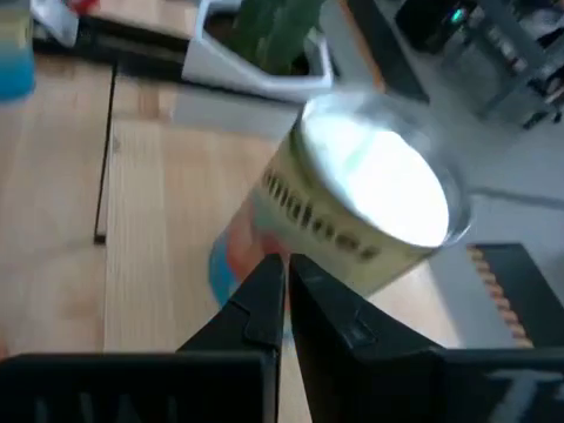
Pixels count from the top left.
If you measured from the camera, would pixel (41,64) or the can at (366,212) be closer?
The can at (366,212)
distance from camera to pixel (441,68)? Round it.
Approximately 303 centimetres
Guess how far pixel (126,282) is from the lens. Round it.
Approximately 17 centimetres
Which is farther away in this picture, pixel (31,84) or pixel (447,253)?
Pixel (447,253)
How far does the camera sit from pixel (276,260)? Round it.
Approximately 10 centimetres
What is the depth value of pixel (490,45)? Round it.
Approximately 301 centimetres
